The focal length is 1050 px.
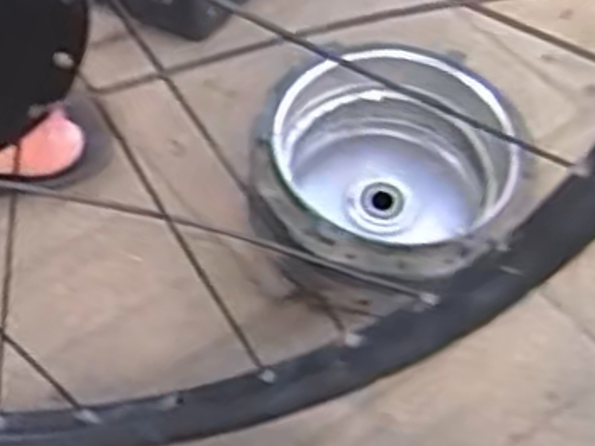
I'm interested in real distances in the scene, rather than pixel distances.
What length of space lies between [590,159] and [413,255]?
156 mm

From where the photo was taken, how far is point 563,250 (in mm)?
409

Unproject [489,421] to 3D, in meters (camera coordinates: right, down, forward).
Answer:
(0.096, 0.100, 0.526)

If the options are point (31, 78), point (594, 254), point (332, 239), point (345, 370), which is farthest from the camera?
point (594, 254)

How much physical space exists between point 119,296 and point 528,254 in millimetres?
257

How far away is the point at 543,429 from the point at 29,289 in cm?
29.2

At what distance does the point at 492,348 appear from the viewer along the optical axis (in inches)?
21.96

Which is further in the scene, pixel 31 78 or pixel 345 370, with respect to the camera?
pixel 345 370

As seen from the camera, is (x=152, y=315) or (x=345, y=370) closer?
(x=345, y=370)

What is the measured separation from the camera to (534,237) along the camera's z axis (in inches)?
16.22

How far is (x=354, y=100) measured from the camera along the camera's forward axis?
24.19 inches

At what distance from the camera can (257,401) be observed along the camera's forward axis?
494 mm

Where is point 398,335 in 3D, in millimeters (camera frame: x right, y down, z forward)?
(44, 50, 461)

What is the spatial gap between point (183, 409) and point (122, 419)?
0.031 metres

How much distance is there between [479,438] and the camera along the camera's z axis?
0.518m

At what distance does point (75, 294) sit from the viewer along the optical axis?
0.590m

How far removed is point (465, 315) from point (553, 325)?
0.142 m

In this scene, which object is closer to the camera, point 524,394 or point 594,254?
point 524,394

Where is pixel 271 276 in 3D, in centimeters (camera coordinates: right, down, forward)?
(-1.5, 3.0, 58.8)

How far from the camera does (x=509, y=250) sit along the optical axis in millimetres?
421

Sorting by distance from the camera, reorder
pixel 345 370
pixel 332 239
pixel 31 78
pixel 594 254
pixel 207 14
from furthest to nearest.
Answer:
pixel 207 14 → pixel 594 254 → pixel 332 239 → pixel 345 370 → pixel 31 78

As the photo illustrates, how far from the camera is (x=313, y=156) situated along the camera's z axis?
0.622m

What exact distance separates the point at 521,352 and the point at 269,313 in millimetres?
139
